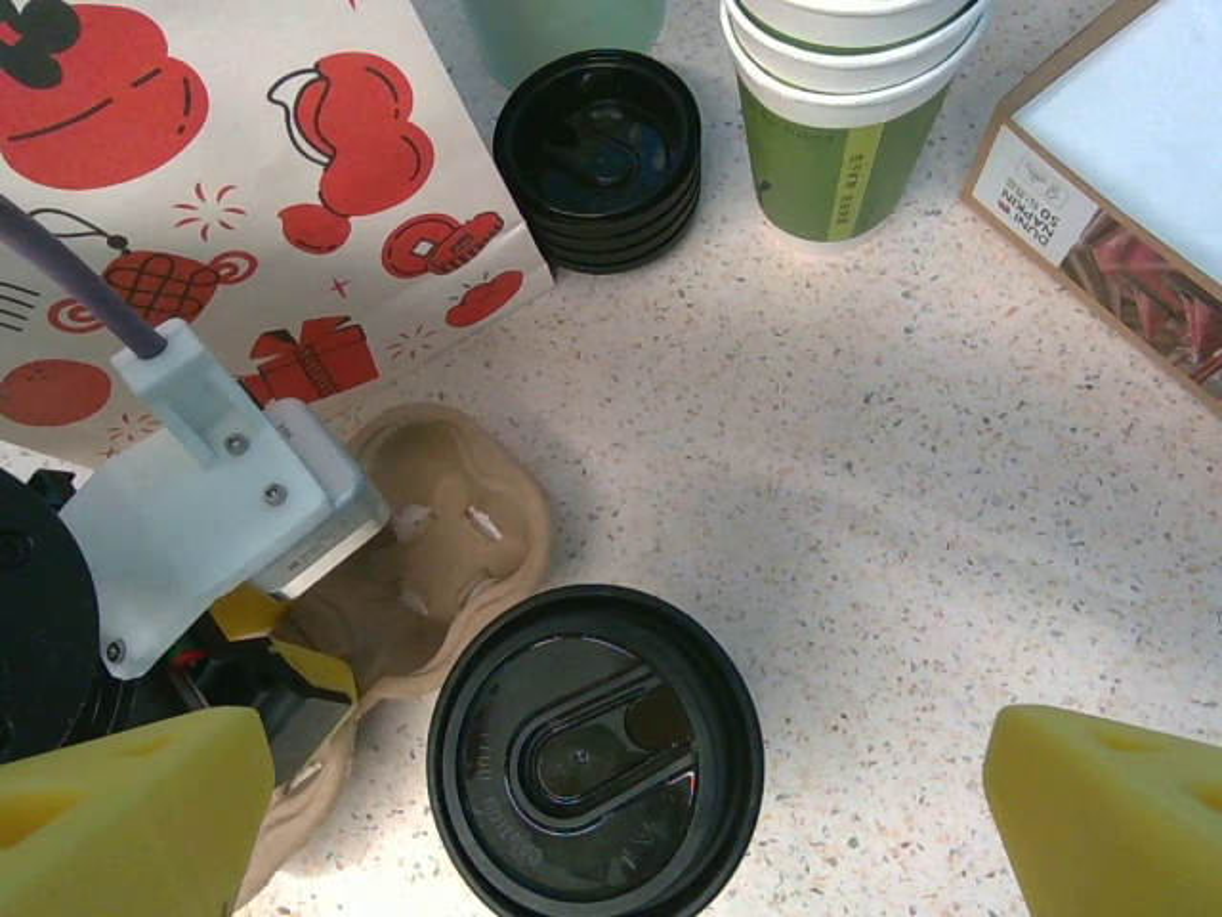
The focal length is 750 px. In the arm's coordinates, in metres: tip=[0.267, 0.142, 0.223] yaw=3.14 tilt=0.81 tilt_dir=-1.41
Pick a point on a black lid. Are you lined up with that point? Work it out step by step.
Black lid: at (596, 746)
Going straight down, the gripper lands at: (689, 735)
Error right in the picture ~ -0.023 m
Error up in the picture ~ -0.002 m
Picture right, in the arm's axes = (cos(yaw), sin(yaw)) = (cos(3.14), sin(3.14)) = (-1.000, 0.002)
Picture up, in the arm's axes = (-sin(yaw), cos(yaw)) = (-0.002, -1.000)
Move = error right * picture right + error up * picture up = -0.023 * (-1.000, 0.002) + (-0.002) * (-0.002, -1.000) = (0.023, 0.002) m
Target = tip + move = (0.267, 0.142) + (0.023, 0.002) = (0.290, 0.144) m
Distance to move = sqrt(0.023**2 + 0.002**2) = 0.023 m
Lined up (within 0.02 m)? 0.023 >= 0.02, so no
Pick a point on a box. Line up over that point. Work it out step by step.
Box: at (1093, 170)
Going straight down, the gripper lands at: (689, 735)
Error right in the picture ~ 0.163 m
Error up in the picture ~ 0.208 m
Picture right, in the arm's axes = (cos(yaw), sin(yaw)) = (cos(3.14), sin(3.14)) = (-1.000, 0.002)
Picture up, in the arm's axes = (-sin(yaw), cos(yaw)) = (-0.002, -1.000)
Move = error right * picture right + error up * picture up = 0.163 * (-1.000, 0.002) + 0.208 * (-0.002, -1.000) = (-0.163, -0.208) m
Target = tip + move = (0.267, 0.142) + (-0.163, -0.208) = (0.104, -0.066) m
Distance to move = sqrt((-0.163)**2 + (-0.208)**2) = 0.264 m
Lined up before moving (within 0.02 m)? 0.264 >= 0.02, so no
